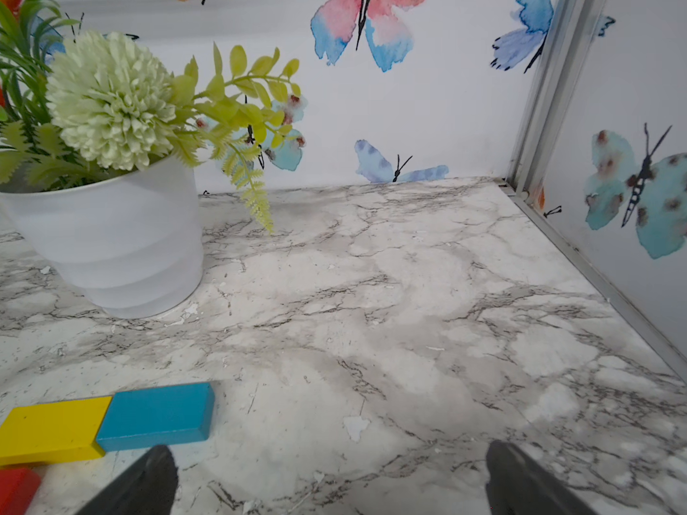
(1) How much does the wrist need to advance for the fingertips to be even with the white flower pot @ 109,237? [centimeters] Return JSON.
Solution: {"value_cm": 13.3}
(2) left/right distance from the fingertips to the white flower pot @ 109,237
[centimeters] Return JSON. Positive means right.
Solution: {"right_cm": -13.9}
